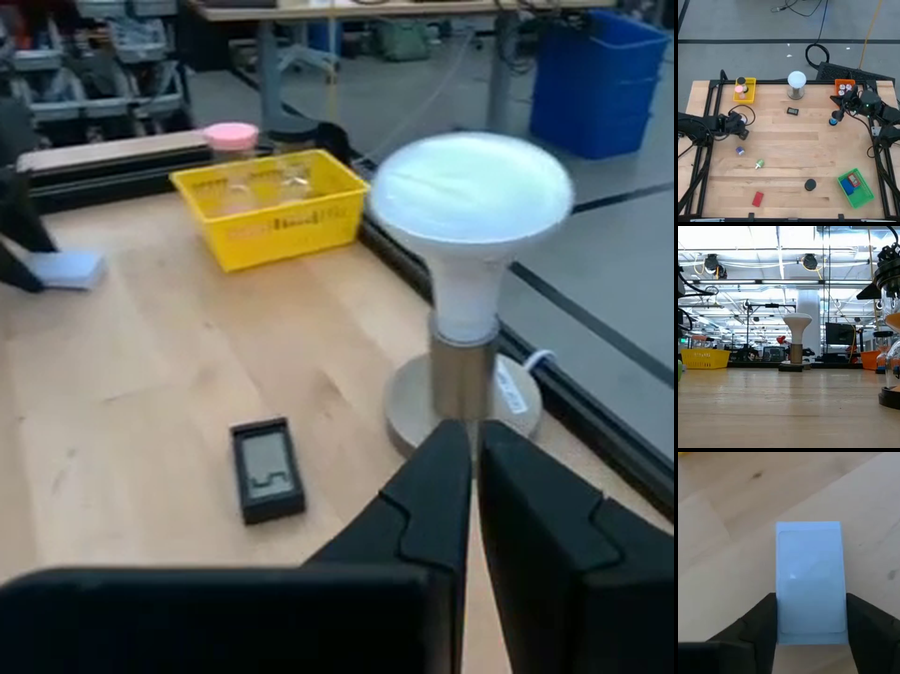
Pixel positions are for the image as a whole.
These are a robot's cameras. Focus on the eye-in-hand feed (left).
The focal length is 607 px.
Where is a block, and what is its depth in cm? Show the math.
Location: (66, 268)
Opposite edges: (31, 270), (102, 270)
Span in pixels = 102 − 31 = 71 px
True span ≈ 5.7 cm
Depth = focal length × true span ÷ span in pixels = 607 × 5.7 ÷ 71 = 48.7 cm
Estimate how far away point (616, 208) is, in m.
2.610
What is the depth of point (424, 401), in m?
0.383
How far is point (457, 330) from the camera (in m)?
0.327
